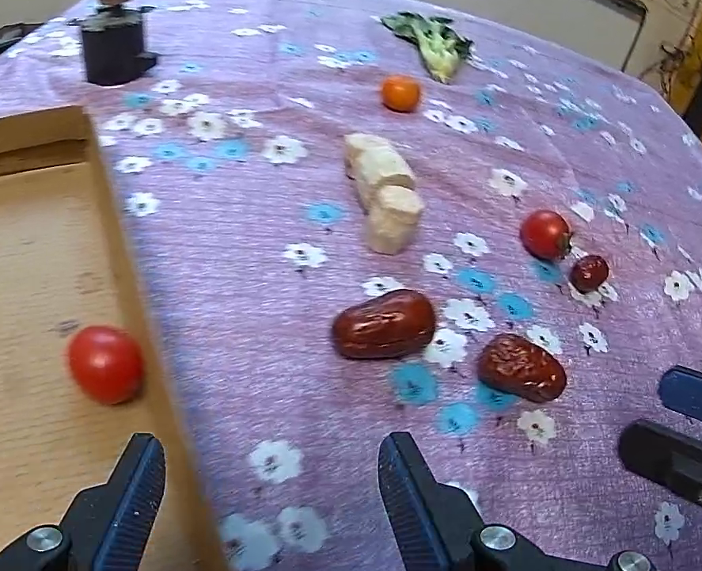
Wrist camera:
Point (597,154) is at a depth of 435 millimetres.
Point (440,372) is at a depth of 223 millimetres.
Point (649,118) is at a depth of 582 millimetres.
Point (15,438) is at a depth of 148 millimetres.
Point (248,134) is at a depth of 311 millimetres.
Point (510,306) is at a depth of 264 millimetres.
